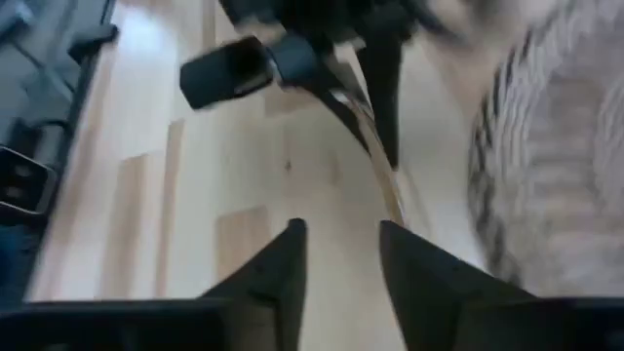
left or right of the gripper, the sachet at (379, 167)?
right
Tell me how much farther the gripper must advance to line up with the sachet at (379, 167).
7.9 cm
